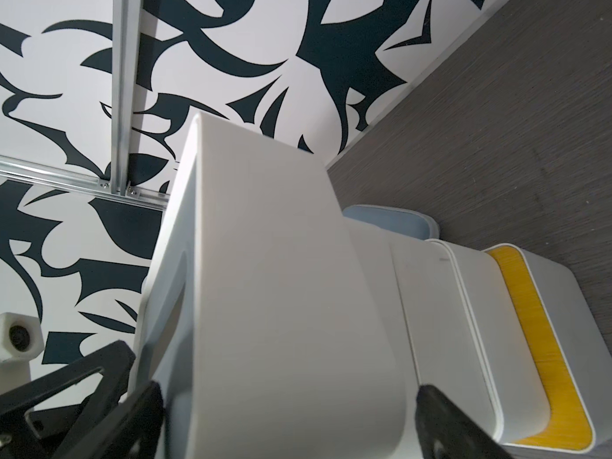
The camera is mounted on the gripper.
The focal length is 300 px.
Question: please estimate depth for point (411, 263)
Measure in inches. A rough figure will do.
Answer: 7 inches

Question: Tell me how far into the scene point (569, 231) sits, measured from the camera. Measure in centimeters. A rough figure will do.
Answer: 28 centimeters

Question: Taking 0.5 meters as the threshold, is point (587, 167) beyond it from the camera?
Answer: no

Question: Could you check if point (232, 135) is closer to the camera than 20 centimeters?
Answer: yes

